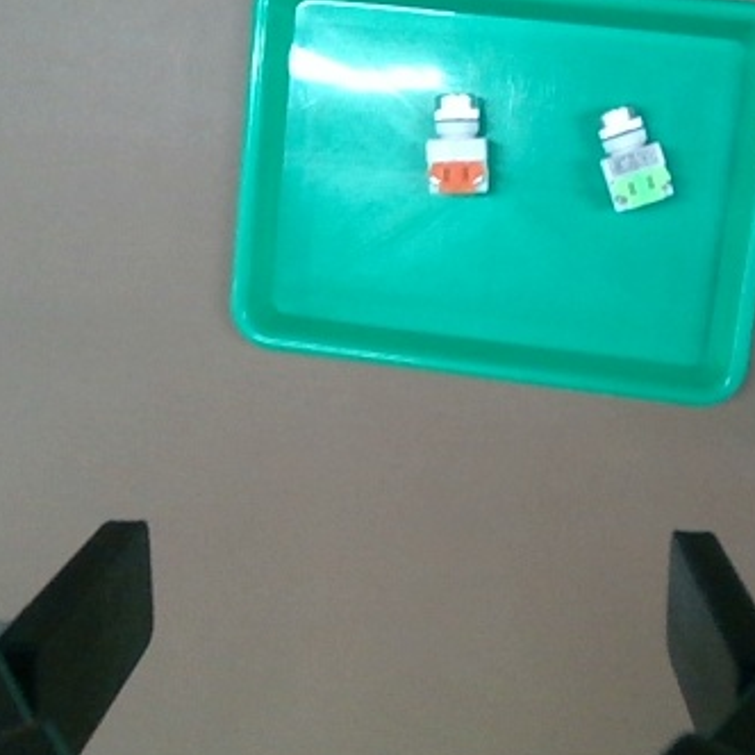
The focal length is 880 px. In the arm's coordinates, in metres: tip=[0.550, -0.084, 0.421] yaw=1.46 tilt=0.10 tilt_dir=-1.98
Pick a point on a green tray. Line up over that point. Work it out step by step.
Green tray: pixel (528, 283)
Spot straight below the gripper: (513, 303)
Offset right in the image ~ 0.010 m
Offset up in the image ~ 0.014 m
Image right, in the arm's axes = (cos(yaw), sin(yaw)) = (cos(1.46), sin(1.46)) = (0.111, 0.994)
Image up, in the arm's axes = (-sin(yaw), cos(yaw)) = (-0.994, 0.111)
Move = offset right * image right + offset up * image up = 0.010 * (0.111, 0.994) + 0.014 * (-0.994, 0.111) = (-0.013, 0.011) m
Target = tip + move = (0.550, -0.084) + (-0.013, 0.011) = (0.537, -0.073) m
Distance to move = sqrt((-0.013)**2 + 0.011**2) = 0.017 m
Lined up already (within 0.02 m)? 0.017 < 0.02, so yes
